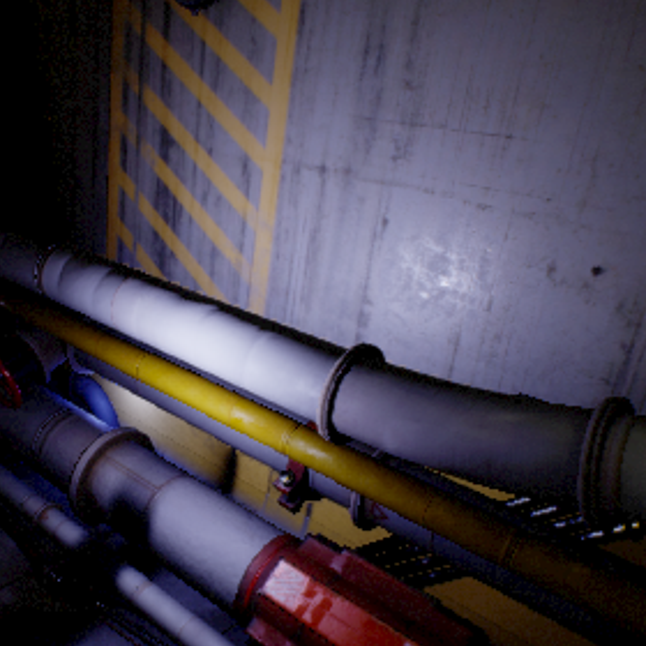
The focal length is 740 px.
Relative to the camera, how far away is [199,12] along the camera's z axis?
5.99m

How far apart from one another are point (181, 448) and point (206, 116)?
3176 mm

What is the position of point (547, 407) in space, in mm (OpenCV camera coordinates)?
(1071, 431, 3986)

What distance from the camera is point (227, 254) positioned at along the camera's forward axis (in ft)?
20.8

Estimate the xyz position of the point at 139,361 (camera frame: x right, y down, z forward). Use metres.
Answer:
(-1.46, 0.30, 5.67)

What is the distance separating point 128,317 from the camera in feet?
17.7

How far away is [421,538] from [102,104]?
4810mm

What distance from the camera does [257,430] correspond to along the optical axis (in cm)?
504

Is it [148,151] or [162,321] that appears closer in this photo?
[162,321]

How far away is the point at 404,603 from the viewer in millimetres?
4953

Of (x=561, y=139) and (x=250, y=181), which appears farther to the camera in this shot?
(x=250, y=181)

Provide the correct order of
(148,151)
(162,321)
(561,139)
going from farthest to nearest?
(148,151)
(162,321)
(561,139)

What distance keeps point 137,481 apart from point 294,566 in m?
1.60

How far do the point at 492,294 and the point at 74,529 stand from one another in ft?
12.1

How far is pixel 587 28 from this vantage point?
14.8 feet

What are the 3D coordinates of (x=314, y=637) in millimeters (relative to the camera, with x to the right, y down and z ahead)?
(-76, 2082, 4870)

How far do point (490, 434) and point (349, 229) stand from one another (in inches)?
85.2

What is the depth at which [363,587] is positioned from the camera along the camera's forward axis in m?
5.07

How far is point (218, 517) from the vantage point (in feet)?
18.3

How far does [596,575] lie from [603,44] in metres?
2.80

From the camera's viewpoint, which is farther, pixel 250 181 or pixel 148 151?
pixel 148 151

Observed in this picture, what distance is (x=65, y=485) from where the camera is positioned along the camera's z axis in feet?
20.7

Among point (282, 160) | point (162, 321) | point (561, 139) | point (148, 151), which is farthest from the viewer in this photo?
point (148, 151)
